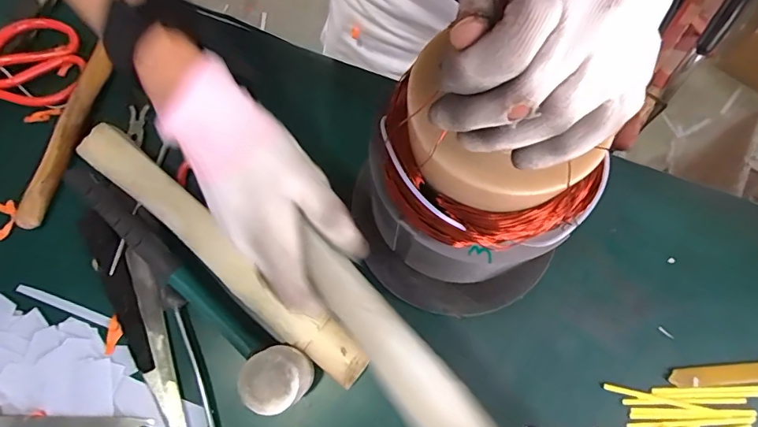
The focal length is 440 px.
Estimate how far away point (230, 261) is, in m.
0.387
